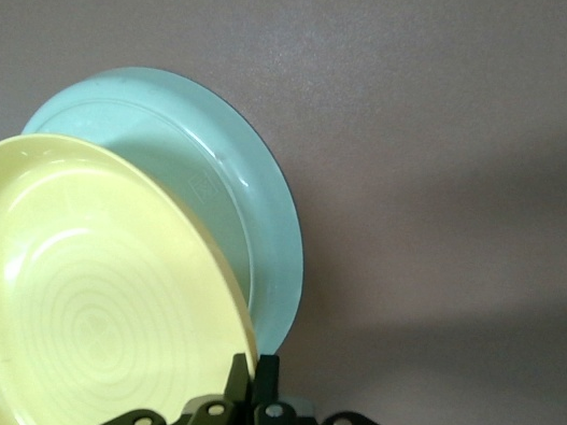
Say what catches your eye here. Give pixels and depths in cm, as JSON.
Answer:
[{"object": "green plate", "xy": [231, 196], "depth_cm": 19.1}]

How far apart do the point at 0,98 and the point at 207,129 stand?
0.150 m

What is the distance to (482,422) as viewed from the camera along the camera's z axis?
181 mm

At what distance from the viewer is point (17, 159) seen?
18.8 centimetres

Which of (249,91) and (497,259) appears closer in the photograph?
(497,259)

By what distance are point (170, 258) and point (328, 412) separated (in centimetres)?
11.4

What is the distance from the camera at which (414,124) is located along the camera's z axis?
0.553 ft

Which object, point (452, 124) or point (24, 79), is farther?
point (24, 79)

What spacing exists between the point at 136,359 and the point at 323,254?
103 mm

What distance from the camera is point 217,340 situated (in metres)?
0.176

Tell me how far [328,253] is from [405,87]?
0.078m

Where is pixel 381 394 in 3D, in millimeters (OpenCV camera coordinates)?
(47, 88, 197)

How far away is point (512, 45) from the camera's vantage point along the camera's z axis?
151 millimetres

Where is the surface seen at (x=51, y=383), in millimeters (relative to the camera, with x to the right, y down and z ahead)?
(-125, 92, 218)

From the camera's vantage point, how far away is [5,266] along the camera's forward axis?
0.711ft

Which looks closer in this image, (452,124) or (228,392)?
(228,392)

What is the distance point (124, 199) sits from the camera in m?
0.182

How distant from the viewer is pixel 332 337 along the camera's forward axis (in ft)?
0.658
